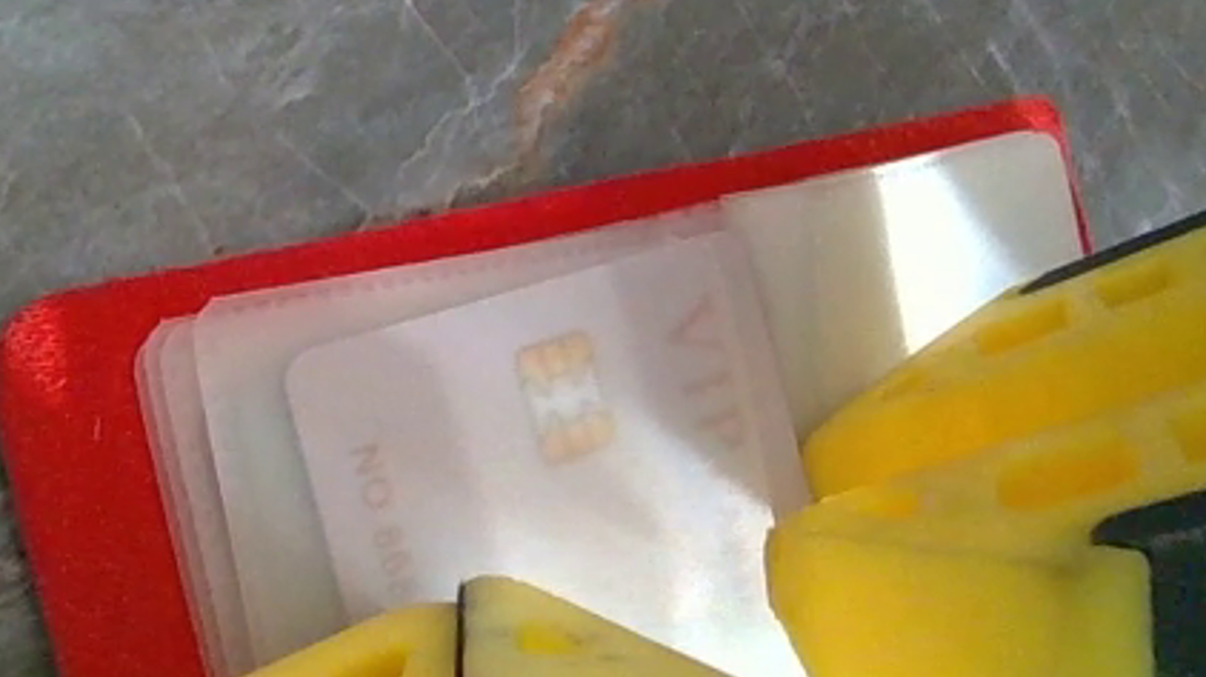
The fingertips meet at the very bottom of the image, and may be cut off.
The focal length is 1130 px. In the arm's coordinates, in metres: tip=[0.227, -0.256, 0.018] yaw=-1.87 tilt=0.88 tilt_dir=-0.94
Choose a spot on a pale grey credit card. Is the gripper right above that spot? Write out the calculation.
Pale grey credit card: pixel (507, 461)
Spot straight below the gripper: (413, 637)
Error right in the picture: about 0.011 m
Error up in the picture: about 0.016 m
Picture right, in the arm's axes = (cos(yaw), sin(yaw)) = (cos(-1.87), sin(-1.87)) = (-0.295, -0.956)
Picture up, in the arm's axes = (-sin(yaw), cos(yaw)) = (0.956, -0.295)
Move = error right * picture right + error up * picture up = 0.011 * (-0.295, -0.956) + 0.016 * (0.956, -0.295) = (0.012, -0.015) m
New position = tip + move = (0.227, -0.256) + (0.012, -0.015) = (0.239, -0.271) m
Length of the move = sqrt(0.012^2 + (-0.015)^2) = 0.019 m
Lined up (within 0.02 m)? 0.019 < 0.02, so yes
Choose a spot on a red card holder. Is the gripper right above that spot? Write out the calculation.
Red card holder: pixel (92, 492)
Spot straight below the gripper: (413, 637)
Error right in the picture: about -0.029 m
Error up in the picture: about 0.013 m
Picture right, in the arm's axes = (cos(yaw), sin(yaw)) = (cos(-1.87), sin(-1.87)) = (-0.295, -0.956)
Picture up, in the arm's axes = (-sin(yaw), cos(yaw)) = (0.956, -0.295)
Move = error right * picture right + error up * picture up = -0.029 * (-0.295, -0.956) + 0.013 * (0.956, -0.295) = (0.021, 0.024) m
New position = tip + move = (0.227, -0.256) + (0.021, 0.024) = (0.248, -0.232) m
Length of the move = sqrt(0.021^2 + 0.024^2) = 0.032 m
Lined up (within 0.02 m)? 0.032 >= 0.02, so no
